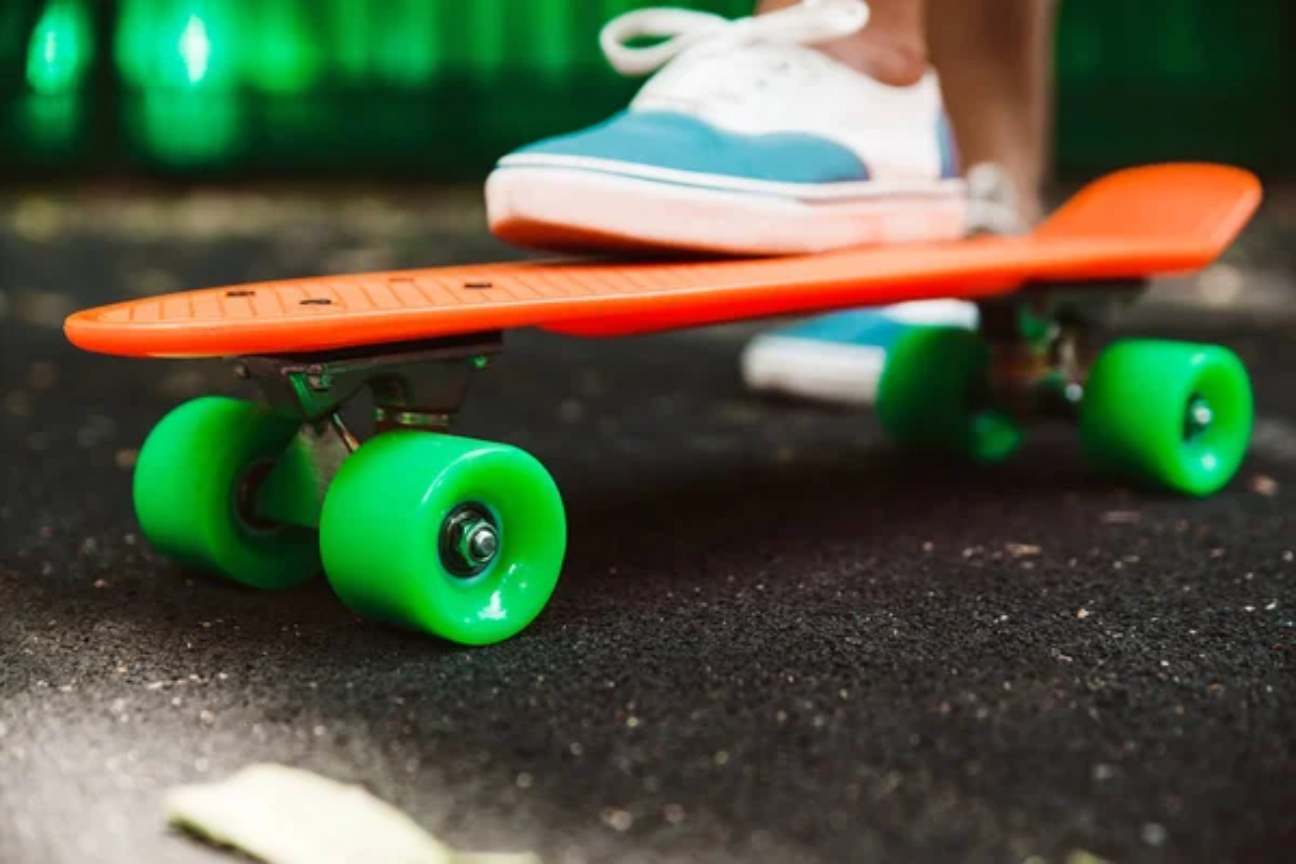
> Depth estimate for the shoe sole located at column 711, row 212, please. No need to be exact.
0.77 m
